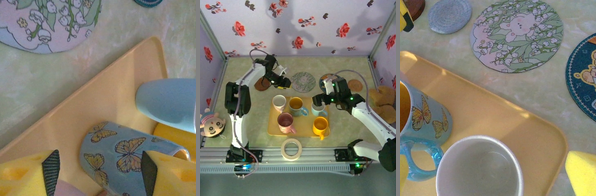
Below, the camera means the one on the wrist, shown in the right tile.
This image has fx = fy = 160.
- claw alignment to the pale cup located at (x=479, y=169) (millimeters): 8 to the left; 125 down
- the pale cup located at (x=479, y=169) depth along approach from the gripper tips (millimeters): 102
